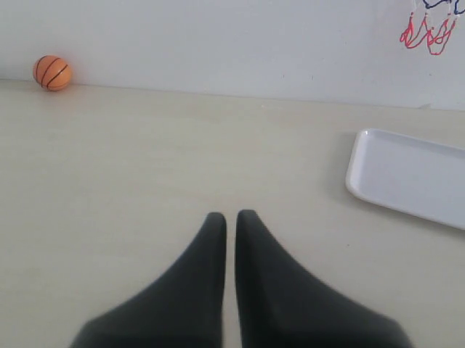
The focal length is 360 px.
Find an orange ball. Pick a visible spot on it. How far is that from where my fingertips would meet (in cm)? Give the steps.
Where the fingertips would meet: pixel (236, 253), depth ~ 12.0 cm
Orange ball: pixel (53, 72), depth ~ 63.7 cm
Ahead = object depth - fingertip depth = 63.7 - 12.0 = 51.7 cm
Right of the fingertips ~ -31.5 cm
Down from the fingertips ~ -18.2 cm
Total distance = sqrt(ahead**2 + right**2 + down**2) = sqrt(51.7**2 + (-31.5)**2 + (-18.2)**2) = 63.2 cm
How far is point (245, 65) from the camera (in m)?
0.660
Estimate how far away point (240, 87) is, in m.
0.687
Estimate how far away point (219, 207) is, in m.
0.414
